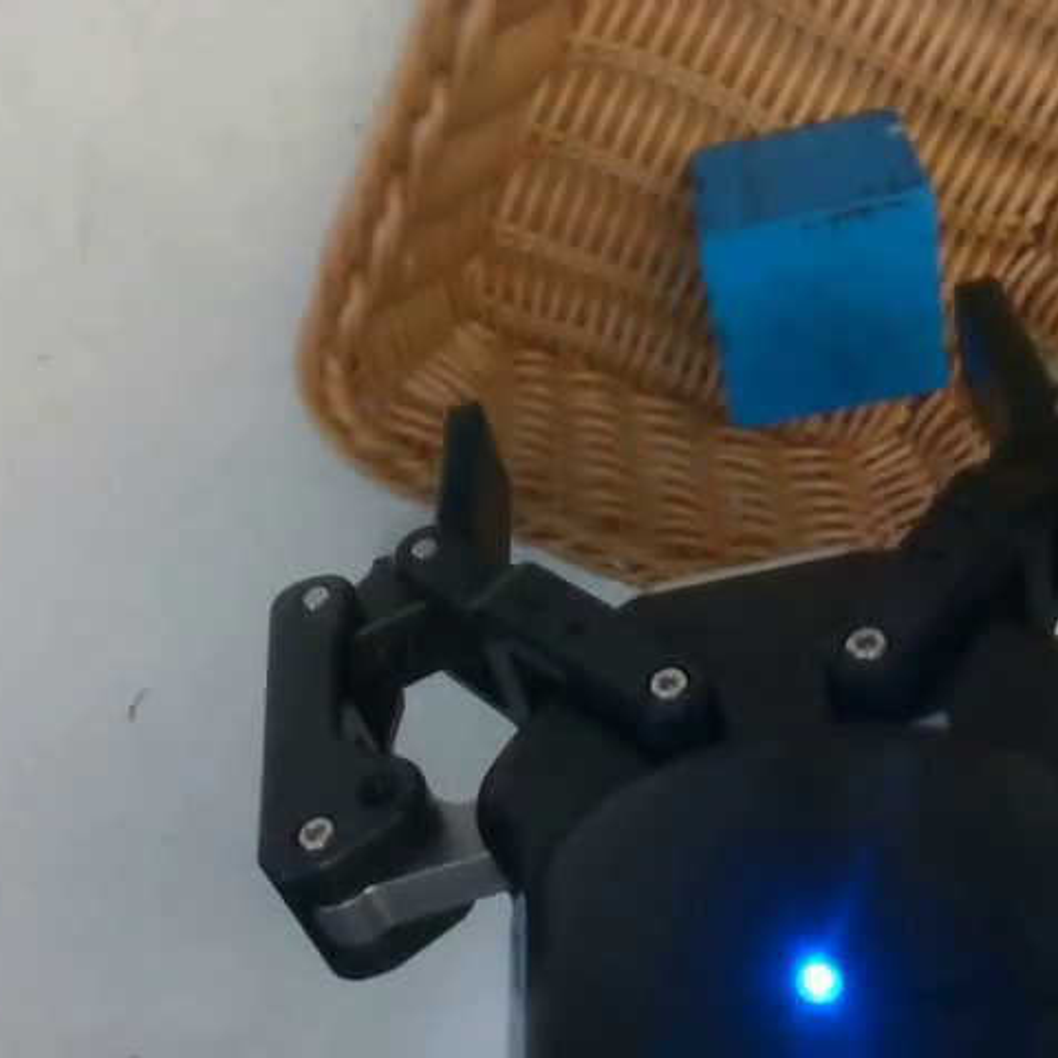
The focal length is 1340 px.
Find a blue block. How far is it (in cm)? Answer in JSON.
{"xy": [818, 267], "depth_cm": 28.9}
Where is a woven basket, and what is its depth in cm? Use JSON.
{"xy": [444, 243], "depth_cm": 32.7}
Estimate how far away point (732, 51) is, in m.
0.32
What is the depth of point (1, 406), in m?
0.40
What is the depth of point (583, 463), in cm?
35.1
